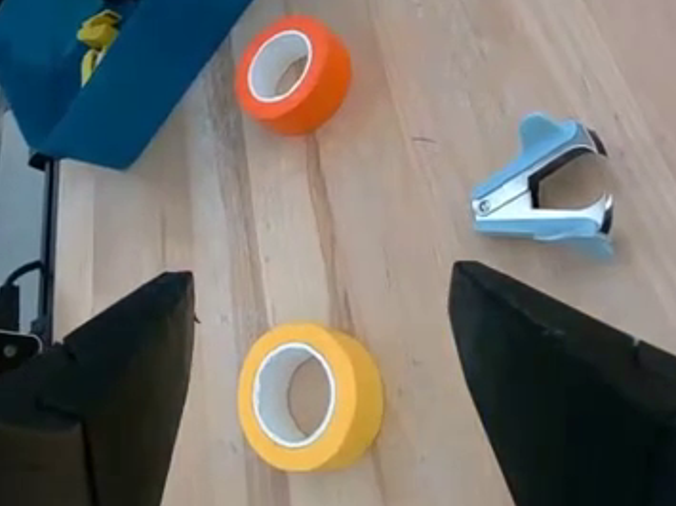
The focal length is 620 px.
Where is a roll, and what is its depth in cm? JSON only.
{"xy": [294, 109], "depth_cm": 31.9}
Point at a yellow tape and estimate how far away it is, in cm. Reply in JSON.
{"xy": [299, 451], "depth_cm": 25.1}
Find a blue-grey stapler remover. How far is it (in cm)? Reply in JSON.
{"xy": [511, 215], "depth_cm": 23.7}
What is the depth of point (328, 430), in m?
0.247
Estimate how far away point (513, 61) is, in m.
0.274
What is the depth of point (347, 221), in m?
0.303
